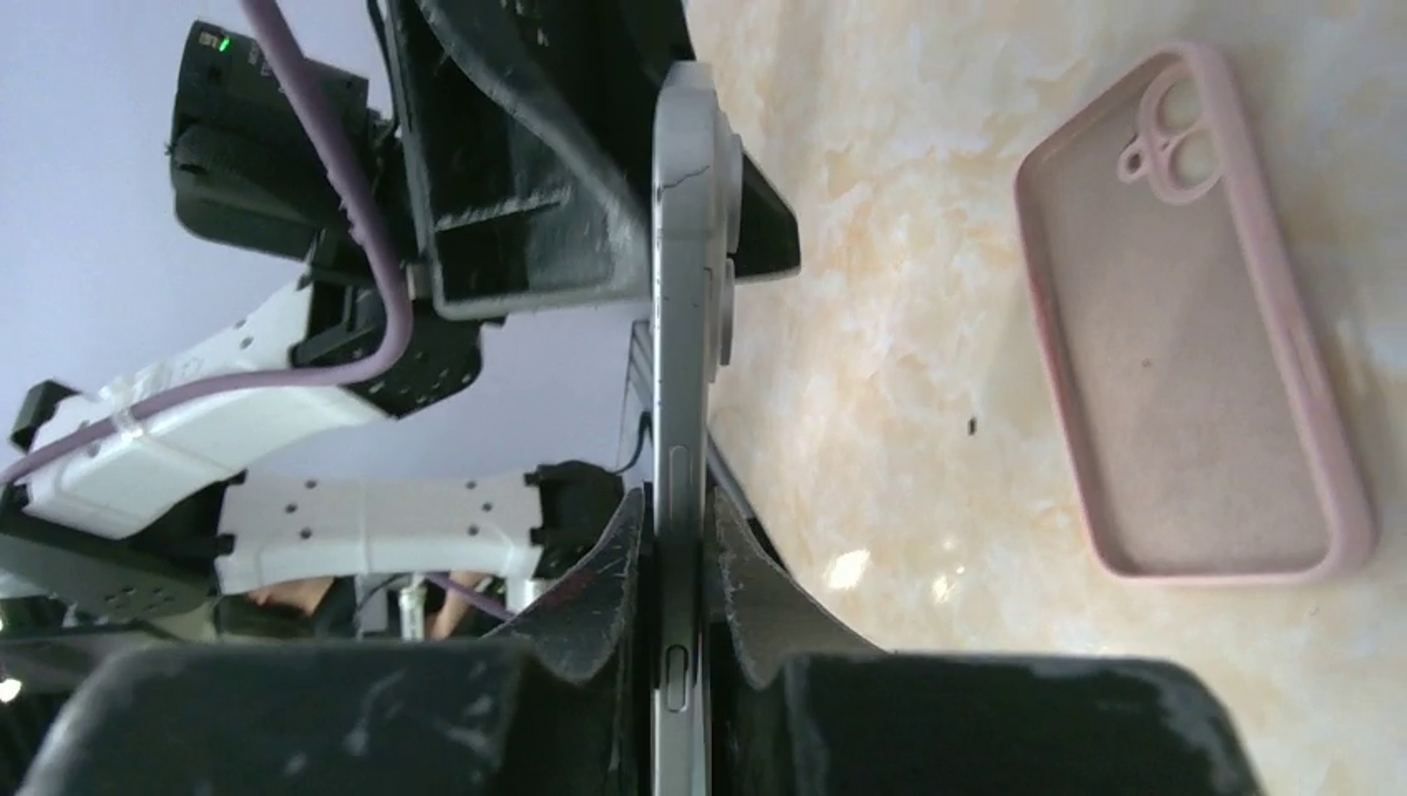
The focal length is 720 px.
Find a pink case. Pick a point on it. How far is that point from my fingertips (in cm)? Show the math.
Where the fingertips would meet: at (684, 502), depth: about 14.9 cm
Pink case: at (1223, 498), depth: about 20.1 cm
Forward = object depth - fingertip depth = 20.1 - 14.9 = 5.2 cm
Right of the fingertips: about 15.1 cm
Down from the fingertips: about 0.7 cm
Straight-line distance = sqrt(forward^2 + right^2 + down^2) = sqrt(5.2^2 + 15.1^2 + 0.7^2) = 16.0 cm
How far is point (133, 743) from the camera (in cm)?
3.1
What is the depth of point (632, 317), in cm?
83.6
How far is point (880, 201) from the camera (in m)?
0.357
